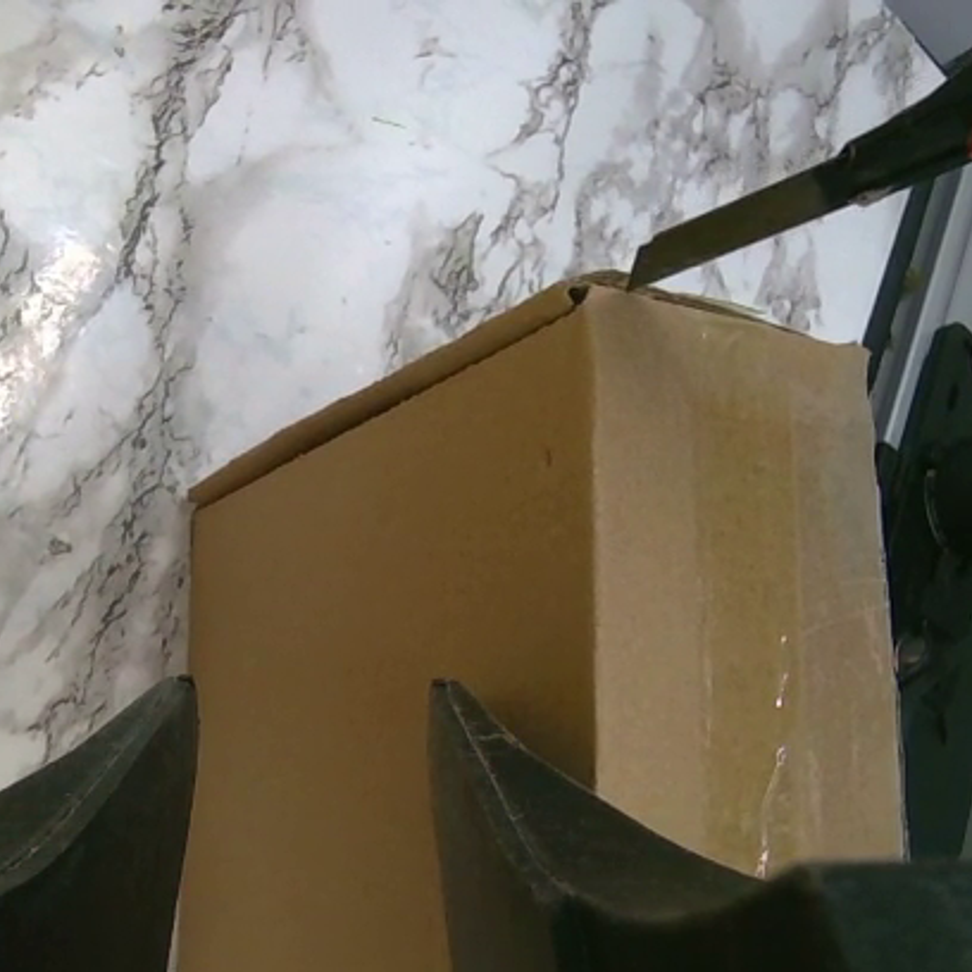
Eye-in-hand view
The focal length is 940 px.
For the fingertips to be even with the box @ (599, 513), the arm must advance 0.010 meters.
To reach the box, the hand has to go right.
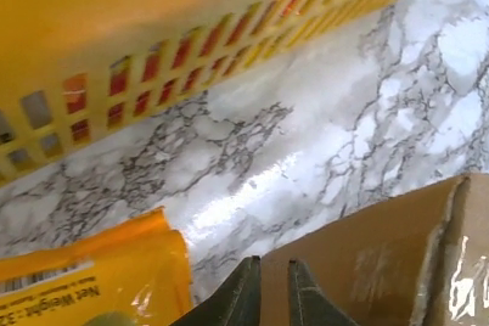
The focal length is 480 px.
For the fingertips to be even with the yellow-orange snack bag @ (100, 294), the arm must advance 0.012 meters.
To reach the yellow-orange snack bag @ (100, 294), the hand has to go left.
